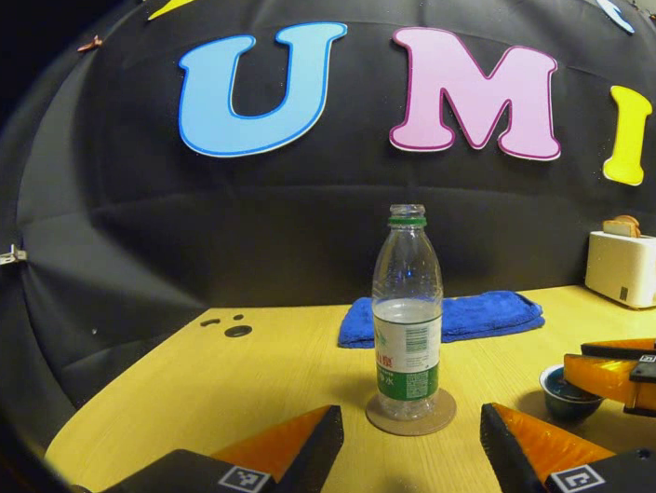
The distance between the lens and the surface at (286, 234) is 51.4 centimeters.
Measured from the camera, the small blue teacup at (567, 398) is 15.3 centimeters away.
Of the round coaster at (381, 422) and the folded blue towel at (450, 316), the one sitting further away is the folded blue towel.
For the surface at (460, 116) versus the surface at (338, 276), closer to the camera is the surface at (460, 116).
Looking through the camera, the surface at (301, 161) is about 47.1 centimeters away.
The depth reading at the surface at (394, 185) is 47.3 centimeters.
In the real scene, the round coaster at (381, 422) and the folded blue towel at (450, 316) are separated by 25.2 centimeters, point to point.
